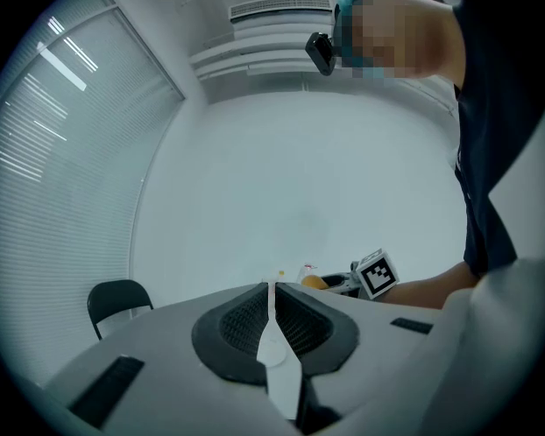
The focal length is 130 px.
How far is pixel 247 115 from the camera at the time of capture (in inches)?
44.21

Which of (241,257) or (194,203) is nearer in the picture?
(241,257)

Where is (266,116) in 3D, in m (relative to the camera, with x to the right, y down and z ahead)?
(-0.051, -0.967, 1.080)

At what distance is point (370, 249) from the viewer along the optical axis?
72.9 cm

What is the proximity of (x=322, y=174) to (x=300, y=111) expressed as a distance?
72.8cm

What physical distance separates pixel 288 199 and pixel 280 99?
3.800 ft

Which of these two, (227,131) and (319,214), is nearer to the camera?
(319,214)

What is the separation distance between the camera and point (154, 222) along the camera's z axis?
0.84 metres

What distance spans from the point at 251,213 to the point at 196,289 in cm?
70.4

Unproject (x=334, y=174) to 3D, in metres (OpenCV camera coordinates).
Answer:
(0.441, -0.310, 0.872)

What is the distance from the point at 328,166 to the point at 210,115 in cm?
142.8

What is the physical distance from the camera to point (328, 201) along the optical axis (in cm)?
83.8

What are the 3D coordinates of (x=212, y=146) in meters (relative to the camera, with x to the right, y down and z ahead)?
(-0.561, -0.674, 1.089)

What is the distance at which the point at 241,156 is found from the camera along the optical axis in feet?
3.32

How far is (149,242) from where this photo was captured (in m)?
0.79

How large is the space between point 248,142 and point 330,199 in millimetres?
820

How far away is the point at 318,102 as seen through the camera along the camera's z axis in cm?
105.0

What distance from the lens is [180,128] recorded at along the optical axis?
0.98m

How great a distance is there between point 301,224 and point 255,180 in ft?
1.51

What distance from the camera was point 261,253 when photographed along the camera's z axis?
2.720 ft

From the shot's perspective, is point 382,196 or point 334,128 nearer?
point 382,196
